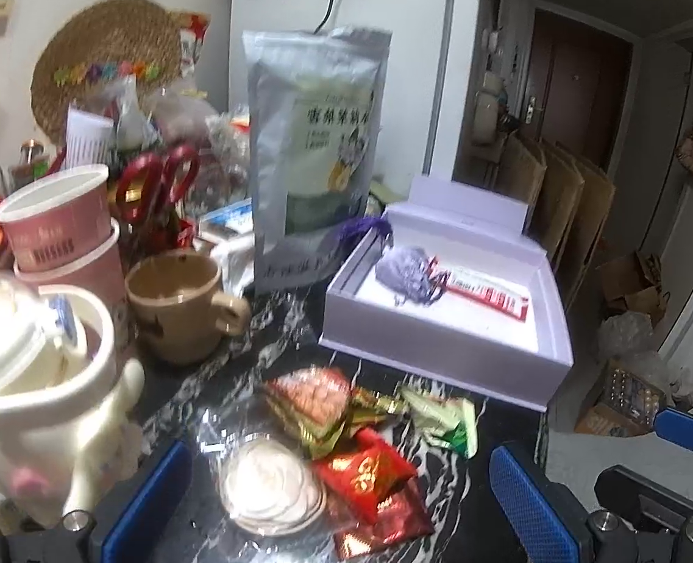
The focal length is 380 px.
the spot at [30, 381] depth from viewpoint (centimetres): 11.1
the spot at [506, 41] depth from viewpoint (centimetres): 230.4
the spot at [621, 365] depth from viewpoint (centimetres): 111.0
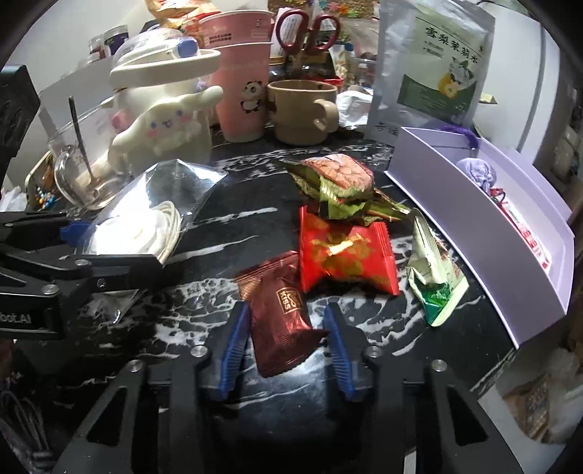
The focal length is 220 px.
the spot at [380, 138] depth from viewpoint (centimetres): 27.3
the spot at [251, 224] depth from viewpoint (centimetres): 17.2
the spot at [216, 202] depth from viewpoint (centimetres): 18.9
